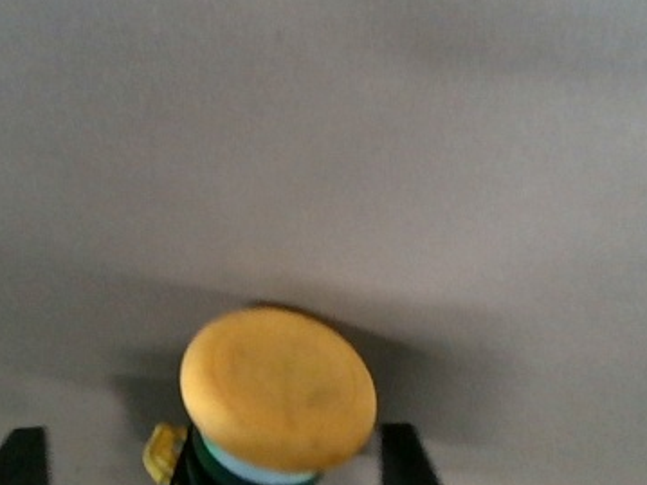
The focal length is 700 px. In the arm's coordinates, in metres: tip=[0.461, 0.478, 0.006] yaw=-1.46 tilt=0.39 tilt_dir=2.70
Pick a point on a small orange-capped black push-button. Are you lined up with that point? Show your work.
Small orange-capped black push-button: at (260, 458)
Spot straight below the gripper: (214, 448)
Error right in the image ≈ 0.016 m
Error up in the image ≈ 0.022 m
Image right, in the arm's axes = (cos(yaw), sin(yaw)) = (cos(-1.46), sin(-1.46)) = (0.111, -0.994)
Image up, in the arm's axes = (-sin(yaw), cos(yaw)) = (0.994, 0.111)
Move = error right × image right + error up × image up = 0.016 × (0.111, -0.994) + 0.022 × (0.994, 0.111) = (0.024, -0.013) m
New position = tip + move = (0.461, 0.478) + (0.024, -0.013) = (0.485, 0.465) m
Length of the move = √(0.024² + (-0.013)²) = 0.027 m
Lined up (within 0.02 m)? 0.027 ≥ 0.02, so no
